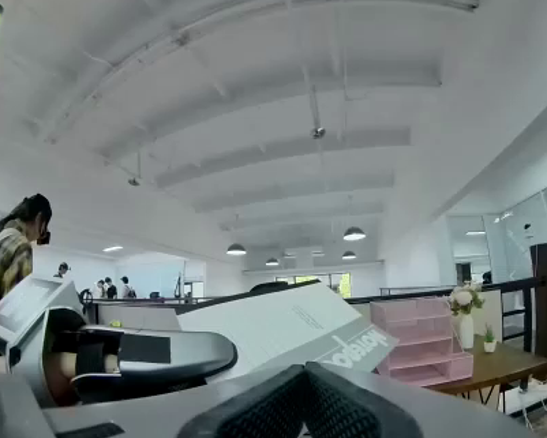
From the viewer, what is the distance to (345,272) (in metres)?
5.458

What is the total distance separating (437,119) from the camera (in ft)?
7.475

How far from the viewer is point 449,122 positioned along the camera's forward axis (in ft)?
6.536

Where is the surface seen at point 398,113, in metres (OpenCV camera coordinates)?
(1.903, -1.763, 2.836)

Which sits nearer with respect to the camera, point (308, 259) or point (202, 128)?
point (202, 128)

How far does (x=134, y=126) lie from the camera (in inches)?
120.40

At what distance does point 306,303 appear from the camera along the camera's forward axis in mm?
207

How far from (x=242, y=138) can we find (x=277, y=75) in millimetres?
1368

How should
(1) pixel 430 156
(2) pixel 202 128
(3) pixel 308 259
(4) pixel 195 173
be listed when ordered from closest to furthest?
(1) pixel 430 156
(2) pixel 202 128
(4) pixel 195 173
(3) pixel 308 259

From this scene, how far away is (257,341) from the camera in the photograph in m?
0.146

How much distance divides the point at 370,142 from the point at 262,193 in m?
2.721

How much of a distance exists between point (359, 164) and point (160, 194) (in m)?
4.837

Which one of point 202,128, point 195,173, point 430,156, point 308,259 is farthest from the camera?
point 308,259

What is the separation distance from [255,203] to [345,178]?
2.339m

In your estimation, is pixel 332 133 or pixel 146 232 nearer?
pixel 332 133

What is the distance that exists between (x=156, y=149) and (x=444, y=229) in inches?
214.83

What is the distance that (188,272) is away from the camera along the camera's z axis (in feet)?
18.058

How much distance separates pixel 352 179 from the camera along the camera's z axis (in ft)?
14.860

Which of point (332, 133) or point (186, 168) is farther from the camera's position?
point (186, 168)

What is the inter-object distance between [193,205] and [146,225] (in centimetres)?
133.5

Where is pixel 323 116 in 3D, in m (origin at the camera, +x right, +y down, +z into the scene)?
(0.740, -1.624, 3.099)

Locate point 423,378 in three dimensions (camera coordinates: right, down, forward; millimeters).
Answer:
(508, 535, 454)

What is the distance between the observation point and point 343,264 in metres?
5.591
